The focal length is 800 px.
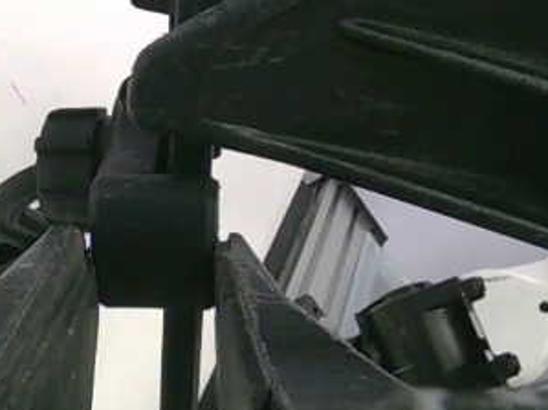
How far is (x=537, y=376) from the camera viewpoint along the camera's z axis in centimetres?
47.8

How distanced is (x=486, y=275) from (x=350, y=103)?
388 mm

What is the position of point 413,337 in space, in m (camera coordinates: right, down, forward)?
(0.079, 0.077, 0.485)

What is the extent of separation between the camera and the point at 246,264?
123 mm

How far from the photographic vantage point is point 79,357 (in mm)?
117

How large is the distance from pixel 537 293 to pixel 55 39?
1.126ft

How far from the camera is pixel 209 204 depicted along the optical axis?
140 mm

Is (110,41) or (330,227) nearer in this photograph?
(110,41)

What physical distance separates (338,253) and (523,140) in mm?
620

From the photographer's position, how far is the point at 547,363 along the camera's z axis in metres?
0.476

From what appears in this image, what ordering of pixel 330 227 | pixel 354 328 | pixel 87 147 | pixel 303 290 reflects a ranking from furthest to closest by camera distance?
pixel 330 227, pixel 354 328, pixel 303 290, pixel 87 147

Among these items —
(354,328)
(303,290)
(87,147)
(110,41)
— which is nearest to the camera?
(87,147)

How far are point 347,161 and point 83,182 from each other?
0.062 metres

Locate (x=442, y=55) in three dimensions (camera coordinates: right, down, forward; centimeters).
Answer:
(2.5, -2.3, 12.2)

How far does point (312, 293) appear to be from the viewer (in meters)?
0.671

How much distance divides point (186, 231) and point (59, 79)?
1.310 ft

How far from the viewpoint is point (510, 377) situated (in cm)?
47.7

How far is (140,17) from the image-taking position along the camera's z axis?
2.102 ft

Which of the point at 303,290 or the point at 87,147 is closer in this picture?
the point at 87,147

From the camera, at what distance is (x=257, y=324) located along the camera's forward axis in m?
0.097

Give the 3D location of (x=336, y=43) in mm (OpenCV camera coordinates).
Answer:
(9, -25, 123)
